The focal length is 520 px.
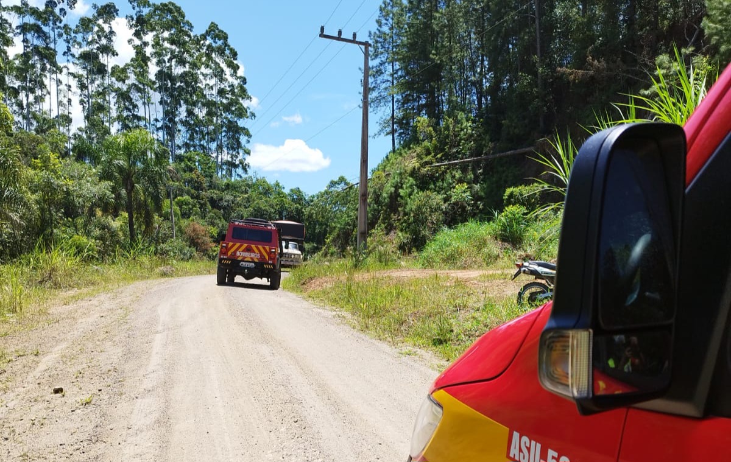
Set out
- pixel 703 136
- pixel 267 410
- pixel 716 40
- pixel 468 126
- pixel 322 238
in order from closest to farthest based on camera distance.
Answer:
pixel 703 136
pixel 267 410
pixel 716 40
pixel 468 126
pixel 322 238

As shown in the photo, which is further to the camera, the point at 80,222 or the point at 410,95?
the point at 410,95

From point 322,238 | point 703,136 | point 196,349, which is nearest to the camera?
point 703,136

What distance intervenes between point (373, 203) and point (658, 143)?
31.4 m

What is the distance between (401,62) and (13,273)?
35615 millimetres

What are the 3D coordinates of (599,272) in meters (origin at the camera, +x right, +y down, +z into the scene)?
(0.44, 0.08, 0.96)

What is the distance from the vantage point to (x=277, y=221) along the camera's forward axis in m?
41.7

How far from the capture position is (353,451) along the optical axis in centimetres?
380

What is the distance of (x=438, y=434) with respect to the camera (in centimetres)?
172

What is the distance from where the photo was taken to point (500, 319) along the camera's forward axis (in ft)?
24.8

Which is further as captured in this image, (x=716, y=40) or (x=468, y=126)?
(x=468, y=126)

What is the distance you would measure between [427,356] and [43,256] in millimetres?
14567

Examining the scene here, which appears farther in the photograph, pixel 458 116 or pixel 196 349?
pixel 458 116

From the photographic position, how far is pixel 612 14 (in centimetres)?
2297

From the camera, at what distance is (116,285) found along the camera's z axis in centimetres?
1670

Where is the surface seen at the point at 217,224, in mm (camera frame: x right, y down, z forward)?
(-13334, -605, 46500)

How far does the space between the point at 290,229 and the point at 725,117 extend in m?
39.5

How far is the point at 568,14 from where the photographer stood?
2756 cm

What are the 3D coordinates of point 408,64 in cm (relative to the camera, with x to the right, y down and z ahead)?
(361, -1397, 4328)

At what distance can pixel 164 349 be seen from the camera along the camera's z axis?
6.75m

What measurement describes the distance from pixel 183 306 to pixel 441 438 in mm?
9963

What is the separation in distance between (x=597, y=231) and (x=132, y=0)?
62.0m

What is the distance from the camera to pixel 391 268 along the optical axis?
17641mm
